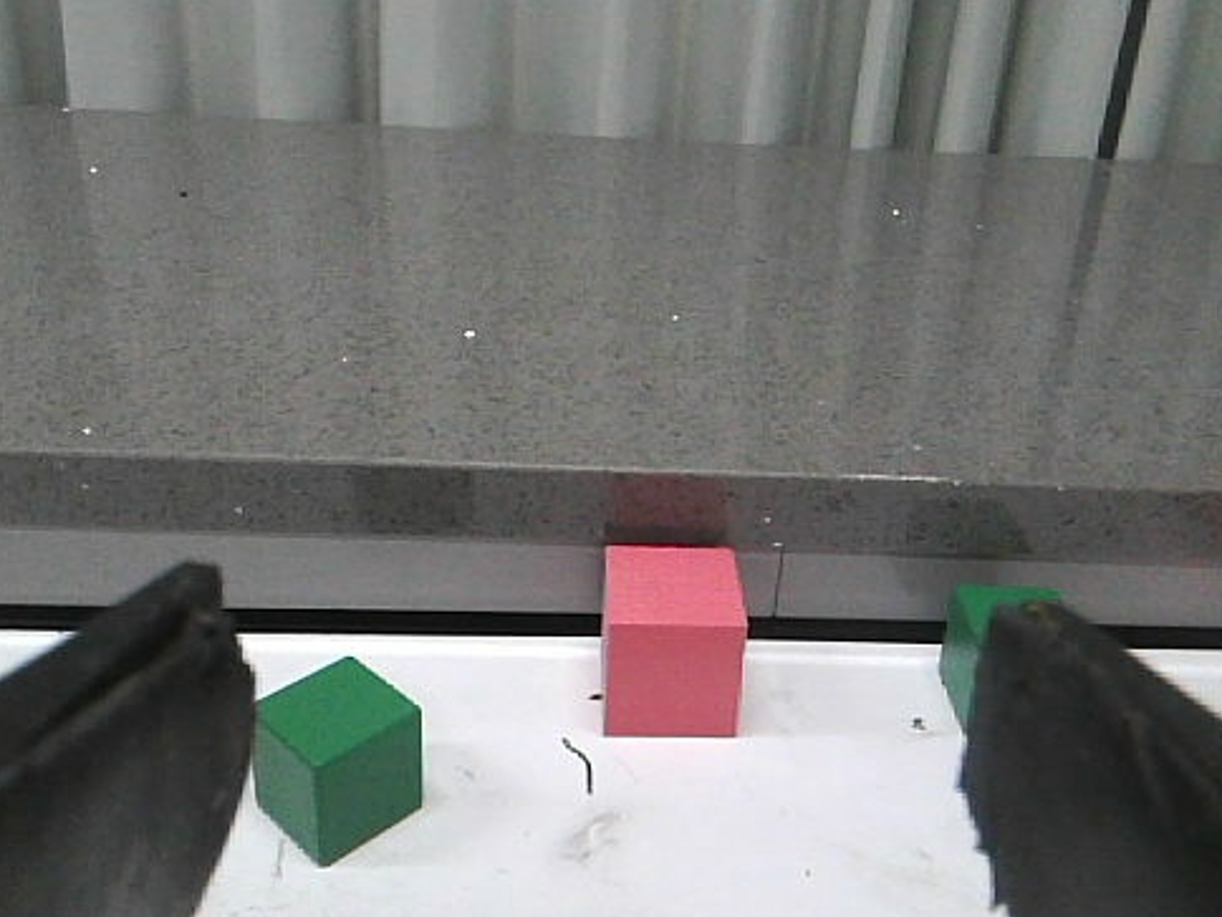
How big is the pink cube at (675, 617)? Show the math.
Real size ~ 8.0 cm
Opposite edges: (675, 549), (675, 733)
Size in the image = 733 - 549 = 184 px
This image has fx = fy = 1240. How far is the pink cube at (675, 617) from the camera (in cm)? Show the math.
Depth = focal length * real size / size in the image = 1240 * 8.0 / 184 = 53.9 cm
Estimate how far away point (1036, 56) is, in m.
1.158
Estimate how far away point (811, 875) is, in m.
0.479
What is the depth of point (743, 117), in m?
1.152
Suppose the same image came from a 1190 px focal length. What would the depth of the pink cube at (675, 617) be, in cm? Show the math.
Depth = focal length * real size / size in the image = 1190 * 8.0 / 184 = 51.7 cm
